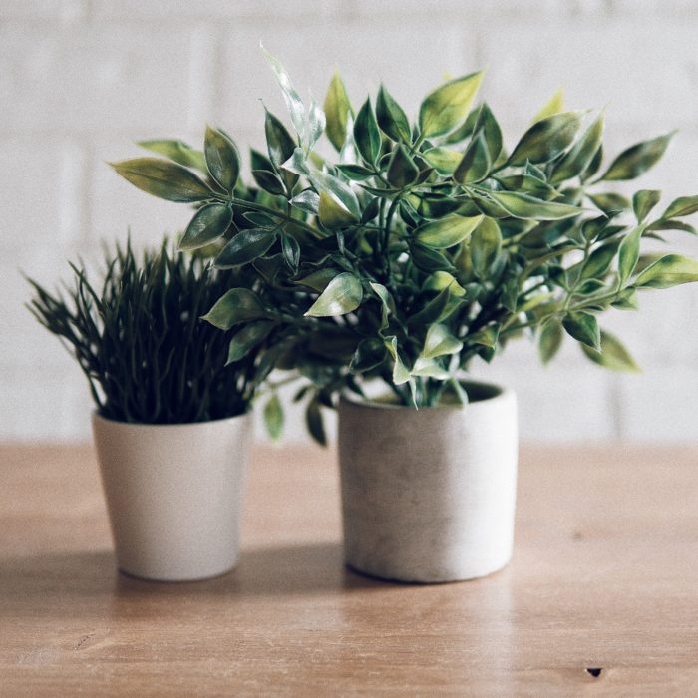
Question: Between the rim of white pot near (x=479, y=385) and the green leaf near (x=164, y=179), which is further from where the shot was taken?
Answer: It's the rim of white pot.

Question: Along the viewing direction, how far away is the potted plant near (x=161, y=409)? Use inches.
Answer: That's 29.2 inches.

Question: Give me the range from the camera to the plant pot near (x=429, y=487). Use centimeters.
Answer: The plant pot near (x=429, y=487) sits about 73.5 centimeters away.

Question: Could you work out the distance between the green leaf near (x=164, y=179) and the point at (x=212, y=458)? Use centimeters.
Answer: approx 16.5 centimeters

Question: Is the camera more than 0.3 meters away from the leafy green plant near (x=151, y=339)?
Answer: Yes

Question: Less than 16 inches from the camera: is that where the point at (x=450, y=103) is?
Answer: No

